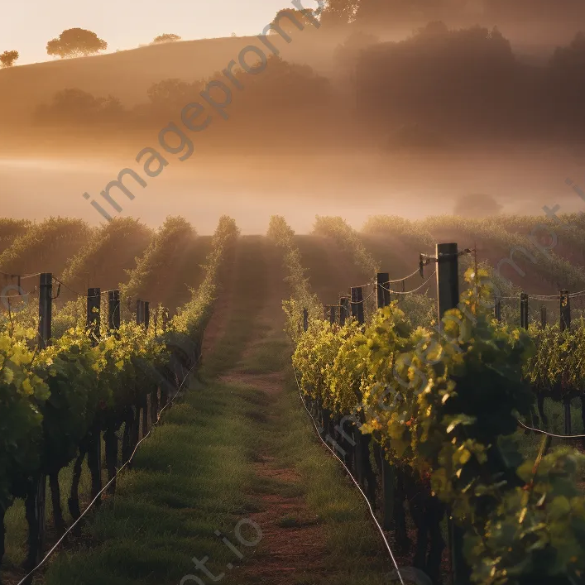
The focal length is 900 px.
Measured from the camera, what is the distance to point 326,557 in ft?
32.1

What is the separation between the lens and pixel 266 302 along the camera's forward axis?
51.7m

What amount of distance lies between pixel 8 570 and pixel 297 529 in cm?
361

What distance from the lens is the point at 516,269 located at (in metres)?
54.5

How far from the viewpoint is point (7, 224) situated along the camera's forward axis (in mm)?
68155

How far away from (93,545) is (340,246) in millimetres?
57786

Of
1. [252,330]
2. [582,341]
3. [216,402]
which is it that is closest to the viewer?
[582,341]

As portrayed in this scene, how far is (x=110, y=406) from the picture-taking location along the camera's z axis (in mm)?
11963

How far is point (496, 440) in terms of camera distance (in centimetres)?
643

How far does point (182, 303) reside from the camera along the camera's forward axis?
50.3m

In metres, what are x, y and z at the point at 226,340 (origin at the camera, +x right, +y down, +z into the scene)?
(-2.96, 2.15, 40.14)

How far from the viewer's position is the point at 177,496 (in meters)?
12.3

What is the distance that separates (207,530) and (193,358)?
18011 mm

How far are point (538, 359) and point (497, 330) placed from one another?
13.5 m

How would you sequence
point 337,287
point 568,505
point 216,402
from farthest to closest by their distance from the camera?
point 337,287, point 216,402, point 568,505

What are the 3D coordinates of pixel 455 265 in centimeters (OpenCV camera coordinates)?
(141, -24, 789)

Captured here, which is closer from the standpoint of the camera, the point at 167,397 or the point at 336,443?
the point at 336,443

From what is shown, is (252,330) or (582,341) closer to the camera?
(582,341)

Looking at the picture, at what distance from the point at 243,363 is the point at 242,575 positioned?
81.5ft

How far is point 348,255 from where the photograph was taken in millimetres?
63754

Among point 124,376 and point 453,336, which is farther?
point 124,376

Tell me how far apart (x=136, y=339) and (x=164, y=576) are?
9881 mm

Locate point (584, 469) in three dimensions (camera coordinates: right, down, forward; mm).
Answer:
(5200, 3157, 16195)
